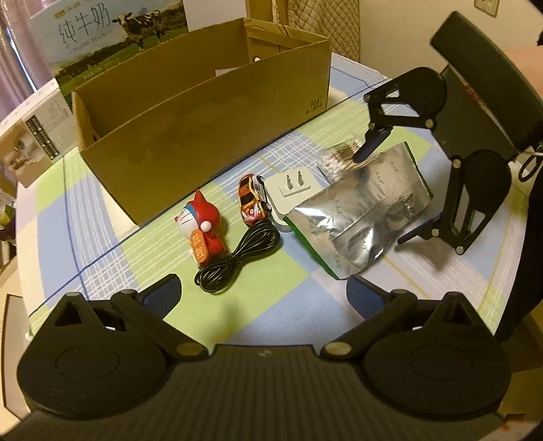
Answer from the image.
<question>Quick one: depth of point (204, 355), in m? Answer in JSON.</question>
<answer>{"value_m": 0.058}</answer>
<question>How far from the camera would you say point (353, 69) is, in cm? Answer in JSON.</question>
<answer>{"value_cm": 47.6}</answer>
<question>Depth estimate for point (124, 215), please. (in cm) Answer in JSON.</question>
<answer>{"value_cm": 29.9}</answer>
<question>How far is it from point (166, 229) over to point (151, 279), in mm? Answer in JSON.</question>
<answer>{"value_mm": 63}</answer>
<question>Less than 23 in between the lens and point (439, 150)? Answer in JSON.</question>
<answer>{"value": true}</answer>
